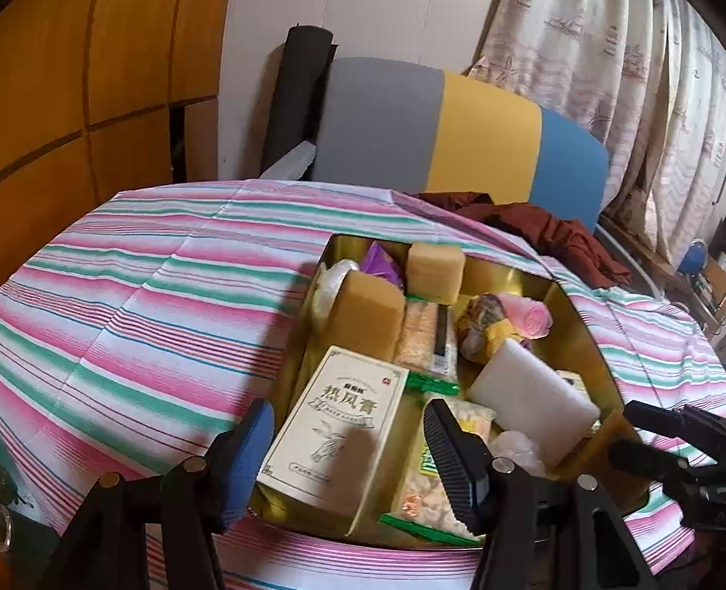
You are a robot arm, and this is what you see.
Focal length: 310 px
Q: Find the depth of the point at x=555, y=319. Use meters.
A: I'd say 0.309 m.
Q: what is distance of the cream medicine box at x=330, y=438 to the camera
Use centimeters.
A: The cream medicine box at x=330, y=438 sits about 13.9 cm away.
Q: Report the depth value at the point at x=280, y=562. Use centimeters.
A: 11.9 cm, roughly.
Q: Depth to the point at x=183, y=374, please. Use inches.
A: Looks like 8.2 in.
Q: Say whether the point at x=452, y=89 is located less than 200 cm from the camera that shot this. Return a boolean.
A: true
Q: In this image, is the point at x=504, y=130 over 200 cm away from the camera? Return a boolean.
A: false
